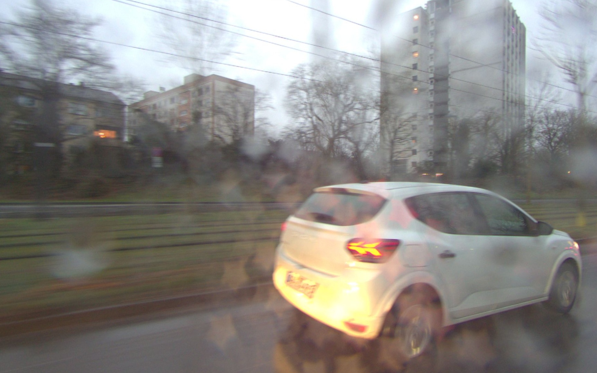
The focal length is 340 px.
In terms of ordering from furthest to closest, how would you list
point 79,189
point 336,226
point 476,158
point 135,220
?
1. point 476,158
2. point 79,189
3. point 135,220
4. point 336,226

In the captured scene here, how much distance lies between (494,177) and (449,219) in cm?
4833

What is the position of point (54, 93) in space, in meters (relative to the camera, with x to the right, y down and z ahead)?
(-16.90, -6.19, 23.82)

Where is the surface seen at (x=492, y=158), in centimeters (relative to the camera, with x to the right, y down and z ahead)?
(2598, -355, 4533)

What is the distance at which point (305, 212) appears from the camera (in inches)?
100

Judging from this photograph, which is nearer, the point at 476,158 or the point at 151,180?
the point at 151,180

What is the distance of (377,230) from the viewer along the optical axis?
9.00 ft

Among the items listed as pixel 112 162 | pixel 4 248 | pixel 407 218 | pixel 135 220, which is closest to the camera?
pixel 407 218

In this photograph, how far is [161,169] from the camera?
26.5 metres

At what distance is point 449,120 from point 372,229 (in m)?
41.0

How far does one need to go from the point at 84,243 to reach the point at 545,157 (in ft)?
213

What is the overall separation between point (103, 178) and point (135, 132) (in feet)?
15.8

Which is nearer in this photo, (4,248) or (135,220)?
(4,248)

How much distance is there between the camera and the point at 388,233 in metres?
2.83

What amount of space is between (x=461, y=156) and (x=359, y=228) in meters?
48.1

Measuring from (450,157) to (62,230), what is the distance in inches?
1521

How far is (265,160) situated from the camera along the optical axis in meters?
31.2

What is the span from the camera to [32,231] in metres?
8.83

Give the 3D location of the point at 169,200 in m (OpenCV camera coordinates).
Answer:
(-8.26, 0.83, 22.05)

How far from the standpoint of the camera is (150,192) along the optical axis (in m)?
23.9

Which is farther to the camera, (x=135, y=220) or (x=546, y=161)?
(x=546, y=161)

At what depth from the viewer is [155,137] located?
2769 cm

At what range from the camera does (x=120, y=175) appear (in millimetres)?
24852
